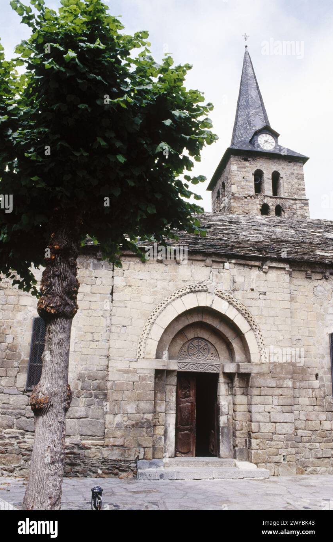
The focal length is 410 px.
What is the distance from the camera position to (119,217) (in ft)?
18.7

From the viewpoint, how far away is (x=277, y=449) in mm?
8993

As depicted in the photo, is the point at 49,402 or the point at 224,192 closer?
the point at 49,402

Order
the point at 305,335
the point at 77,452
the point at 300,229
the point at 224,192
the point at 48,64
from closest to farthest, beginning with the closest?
the point at 48,64 → the point at 77,452 → the point at 305,335 → the point at 300,229 → the point at 224,192

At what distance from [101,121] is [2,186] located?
1.51 metres

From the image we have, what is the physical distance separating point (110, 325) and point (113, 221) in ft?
12.2

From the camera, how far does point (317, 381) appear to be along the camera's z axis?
9817 millimetres

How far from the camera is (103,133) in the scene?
5.00 meters

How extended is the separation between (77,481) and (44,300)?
467cm

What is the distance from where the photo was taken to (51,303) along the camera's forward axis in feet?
16.0

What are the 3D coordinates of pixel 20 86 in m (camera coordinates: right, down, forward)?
(-1.92, -2.43, 5.36)

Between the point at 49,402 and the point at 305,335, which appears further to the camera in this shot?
the point at 305,335

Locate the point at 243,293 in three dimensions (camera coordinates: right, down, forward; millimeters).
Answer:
(1838, 542, 9750)

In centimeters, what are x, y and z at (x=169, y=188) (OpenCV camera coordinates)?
(4, -113, 563)

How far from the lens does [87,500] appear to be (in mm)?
6371

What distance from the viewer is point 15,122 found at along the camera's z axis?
519 cm

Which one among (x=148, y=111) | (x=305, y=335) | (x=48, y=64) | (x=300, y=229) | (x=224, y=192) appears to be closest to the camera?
(x=48, y=64)

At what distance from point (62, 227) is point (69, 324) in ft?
4.16

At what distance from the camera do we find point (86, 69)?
4.63 metres

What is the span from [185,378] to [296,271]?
386cm

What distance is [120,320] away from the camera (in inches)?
355

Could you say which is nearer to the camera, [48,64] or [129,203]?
[48,64]

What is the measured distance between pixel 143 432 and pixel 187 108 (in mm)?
6408
